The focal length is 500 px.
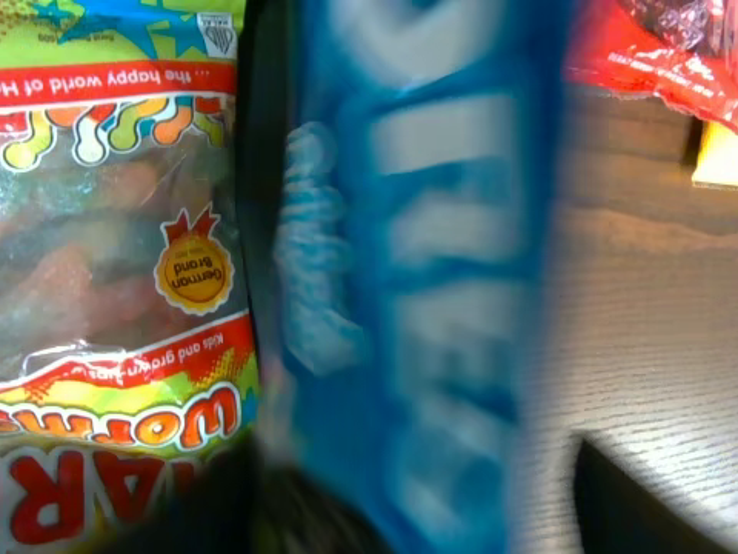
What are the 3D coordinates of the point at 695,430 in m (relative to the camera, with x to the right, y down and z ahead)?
(0.184, 0.087, 0.263)

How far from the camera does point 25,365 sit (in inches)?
5.02

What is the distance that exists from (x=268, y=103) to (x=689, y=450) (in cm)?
28.0

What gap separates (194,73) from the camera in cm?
13.9

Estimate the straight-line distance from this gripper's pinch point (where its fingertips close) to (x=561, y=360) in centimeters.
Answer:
15.2

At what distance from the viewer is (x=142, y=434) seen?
13.9 centimetres

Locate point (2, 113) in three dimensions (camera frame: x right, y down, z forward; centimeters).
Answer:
(-8.5, -3.8, 12.4)

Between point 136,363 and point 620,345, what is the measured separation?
0.690 feet

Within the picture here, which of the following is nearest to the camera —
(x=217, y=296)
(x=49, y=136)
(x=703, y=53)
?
(x=49, y=136)

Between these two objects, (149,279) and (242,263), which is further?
(242,263)

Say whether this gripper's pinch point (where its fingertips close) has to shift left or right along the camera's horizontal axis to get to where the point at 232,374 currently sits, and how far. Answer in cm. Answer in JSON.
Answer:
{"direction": "left", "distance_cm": 4.8}

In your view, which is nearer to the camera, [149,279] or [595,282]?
[149,279]

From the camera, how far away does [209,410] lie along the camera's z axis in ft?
0.481

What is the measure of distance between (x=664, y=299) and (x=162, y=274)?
0.765 feet

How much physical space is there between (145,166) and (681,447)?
29.1 cm

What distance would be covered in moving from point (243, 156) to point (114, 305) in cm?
6.2

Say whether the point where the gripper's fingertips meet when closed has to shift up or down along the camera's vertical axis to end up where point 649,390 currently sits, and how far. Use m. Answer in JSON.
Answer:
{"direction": "down", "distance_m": 0.025}

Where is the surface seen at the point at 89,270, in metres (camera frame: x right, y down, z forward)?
(-0.071, -0.002, 0.134)

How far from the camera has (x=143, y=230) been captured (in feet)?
0.454

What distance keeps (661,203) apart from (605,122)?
0.055m

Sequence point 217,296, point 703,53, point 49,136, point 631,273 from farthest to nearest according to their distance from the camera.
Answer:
point 631,273, point 703,53, point 217,296, point 49,136

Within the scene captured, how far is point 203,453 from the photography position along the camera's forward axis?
8.6cm

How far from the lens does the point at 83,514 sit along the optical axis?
0.474 ft

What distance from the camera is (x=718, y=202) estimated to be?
0.822 feet

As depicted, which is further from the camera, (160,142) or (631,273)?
(631,273)

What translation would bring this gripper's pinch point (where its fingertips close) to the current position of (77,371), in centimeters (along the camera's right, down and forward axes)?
(-8.0, -1.0, 3.5)

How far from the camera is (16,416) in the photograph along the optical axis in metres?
0.132
